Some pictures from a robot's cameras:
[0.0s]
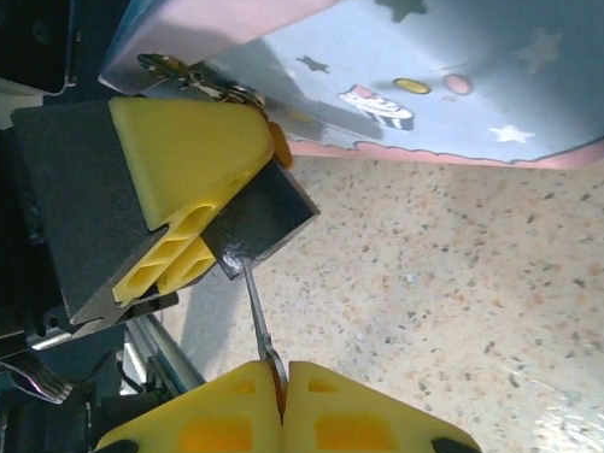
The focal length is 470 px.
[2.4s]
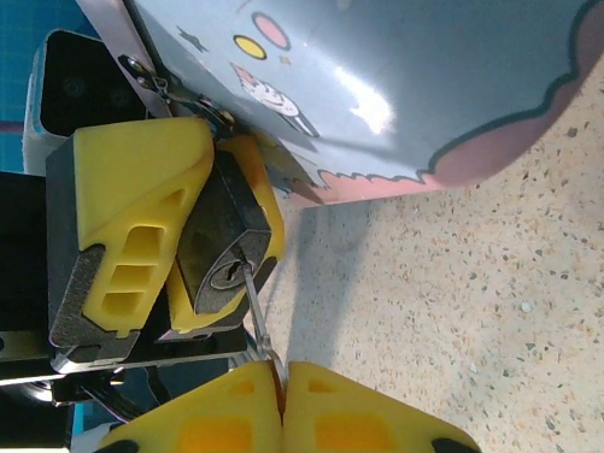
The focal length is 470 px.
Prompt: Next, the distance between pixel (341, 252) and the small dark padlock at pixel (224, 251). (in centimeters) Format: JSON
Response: {"value_cm": 23.3}

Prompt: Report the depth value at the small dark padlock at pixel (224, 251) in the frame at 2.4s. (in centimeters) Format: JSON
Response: {"value_cm": 10.6}

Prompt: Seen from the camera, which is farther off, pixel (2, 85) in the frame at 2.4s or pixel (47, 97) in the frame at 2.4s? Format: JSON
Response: {"value": "pixel (2, 85) in the frame at 2.4s"}

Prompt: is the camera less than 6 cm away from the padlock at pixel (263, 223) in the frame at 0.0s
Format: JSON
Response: {"value": false}

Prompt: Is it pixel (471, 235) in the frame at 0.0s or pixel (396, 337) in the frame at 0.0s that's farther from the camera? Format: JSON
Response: {"value": "pixel (396, 337) in the frame at 0.0s"}

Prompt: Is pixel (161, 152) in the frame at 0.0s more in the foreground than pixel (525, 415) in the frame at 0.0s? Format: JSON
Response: {"value": true}

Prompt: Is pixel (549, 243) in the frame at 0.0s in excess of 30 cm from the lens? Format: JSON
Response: {"value": false}

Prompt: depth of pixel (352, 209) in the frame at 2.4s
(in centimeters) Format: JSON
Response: {"value_cm": 31.7}

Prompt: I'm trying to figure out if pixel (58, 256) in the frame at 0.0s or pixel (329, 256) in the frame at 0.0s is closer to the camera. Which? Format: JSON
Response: {"value": "pixel (58, 256) in the frame at 0.0s"}

